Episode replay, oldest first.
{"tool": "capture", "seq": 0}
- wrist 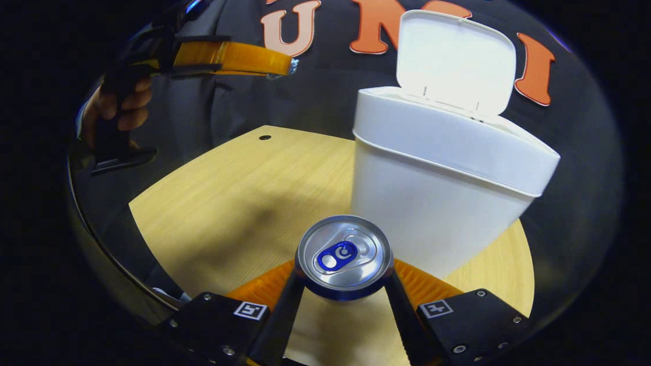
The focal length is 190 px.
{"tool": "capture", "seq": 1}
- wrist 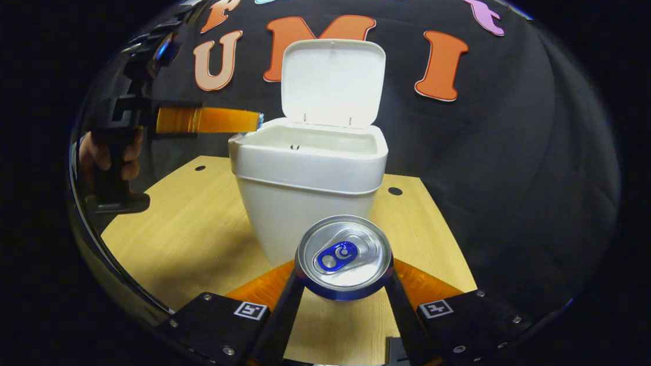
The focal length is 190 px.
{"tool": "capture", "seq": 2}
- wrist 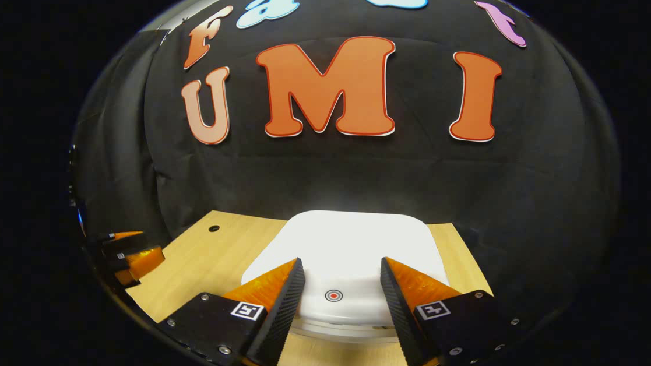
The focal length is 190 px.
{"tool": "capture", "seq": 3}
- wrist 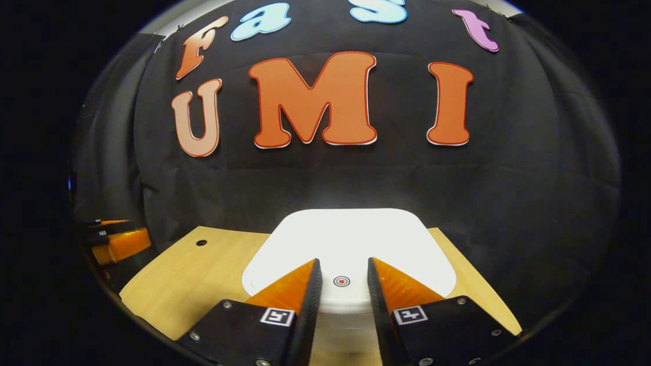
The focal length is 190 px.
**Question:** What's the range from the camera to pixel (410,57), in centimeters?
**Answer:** 36.4 cm

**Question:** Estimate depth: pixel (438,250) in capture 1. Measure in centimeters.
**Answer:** 38.4 cm

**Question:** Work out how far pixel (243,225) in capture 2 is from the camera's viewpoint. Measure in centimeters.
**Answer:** 71.6 cm

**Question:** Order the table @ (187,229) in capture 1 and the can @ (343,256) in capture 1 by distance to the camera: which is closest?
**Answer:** The can

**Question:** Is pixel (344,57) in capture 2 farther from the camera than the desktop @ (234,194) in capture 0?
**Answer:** No

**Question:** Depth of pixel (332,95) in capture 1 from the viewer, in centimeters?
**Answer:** 31.7 cm

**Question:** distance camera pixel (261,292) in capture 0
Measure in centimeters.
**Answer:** 9.1 cm

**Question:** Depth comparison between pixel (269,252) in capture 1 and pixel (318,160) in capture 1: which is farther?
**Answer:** Pixel (269,252) in capture 1

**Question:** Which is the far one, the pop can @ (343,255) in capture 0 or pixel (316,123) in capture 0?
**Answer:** Pixel (316,123) in capture 0

